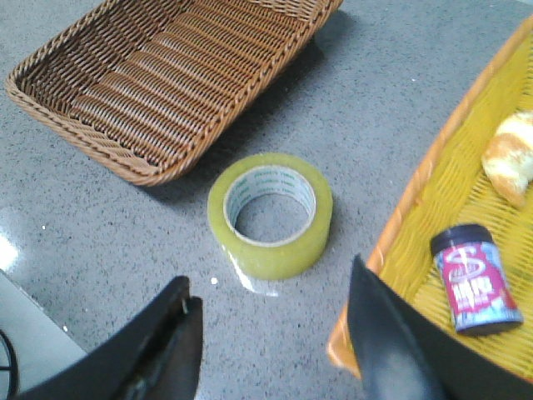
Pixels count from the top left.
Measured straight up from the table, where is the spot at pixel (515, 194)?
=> 3.2 centimetres
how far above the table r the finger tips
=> 24.8 centimetres
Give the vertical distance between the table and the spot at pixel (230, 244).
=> 4.7 centimetres
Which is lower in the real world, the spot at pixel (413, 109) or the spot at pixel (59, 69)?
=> the spot at pixel (413, 109)
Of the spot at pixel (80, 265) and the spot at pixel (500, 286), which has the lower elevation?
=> the spot at pixel (80, 265)
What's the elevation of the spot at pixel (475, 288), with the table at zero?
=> 5.6 centimetres
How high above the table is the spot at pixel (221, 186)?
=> 4.7 centimetres
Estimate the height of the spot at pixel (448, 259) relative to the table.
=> 4.8 centimetres
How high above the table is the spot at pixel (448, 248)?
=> 5.0 centimetres
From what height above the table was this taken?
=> 36.4 centimetres
